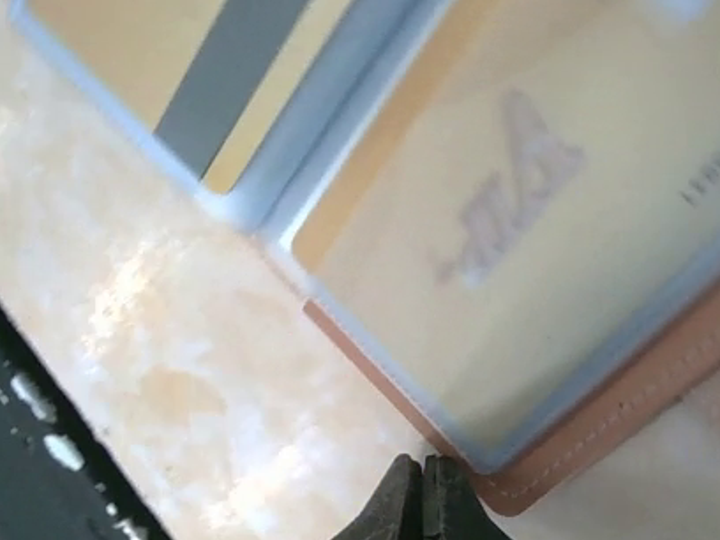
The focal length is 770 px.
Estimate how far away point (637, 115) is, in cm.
11.5
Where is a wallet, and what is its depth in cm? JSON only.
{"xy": [560, 147], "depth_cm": 12.0}
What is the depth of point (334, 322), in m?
0.150
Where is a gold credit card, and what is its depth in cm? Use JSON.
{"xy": [637, 87], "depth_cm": 11.4}
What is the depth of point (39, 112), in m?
0.167
